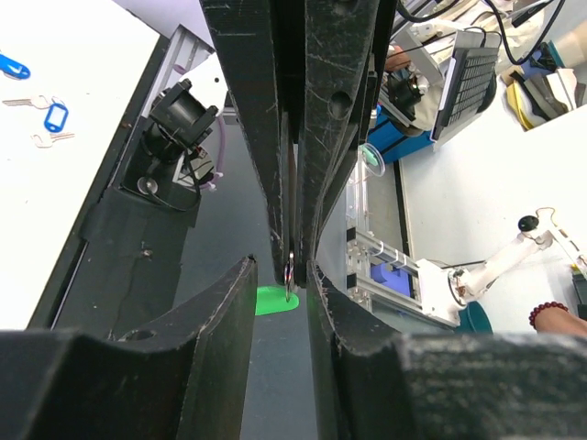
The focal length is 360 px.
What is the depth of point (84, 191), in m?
0.489
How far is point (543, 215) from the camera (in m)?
0.832
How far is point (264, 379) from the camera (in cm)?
57.2
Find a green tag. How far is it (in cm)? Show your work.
Pixel: (271, 302)
Edges: (277, 286), (277, 312)
Apparent size = 312 − 286 = 26 px
Real size ≈ 1.2 cm
Depth = focal length × real size / apparent size = 360 × 1.2 / 26 = 16.6 cm
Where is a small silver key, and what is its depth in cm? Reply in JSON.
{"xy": [43, 141], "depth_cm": 47.4}
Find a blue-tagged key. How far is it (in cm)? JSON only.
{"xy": [58, 112], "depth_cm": 50.0}
